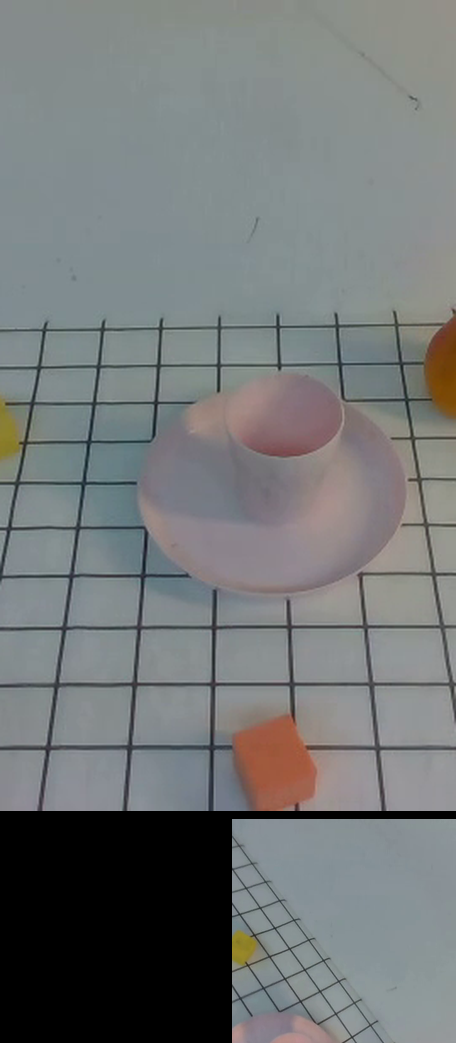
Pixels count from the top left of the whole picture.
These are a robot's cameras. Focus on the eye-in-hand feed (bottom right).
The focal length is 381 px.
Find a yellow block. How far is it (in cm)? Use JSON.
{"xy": [239, 947], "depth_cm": 62.1}
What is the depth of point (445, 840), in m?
0.425
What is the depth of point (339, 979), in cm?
68.7
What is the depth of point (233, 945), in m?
0.619
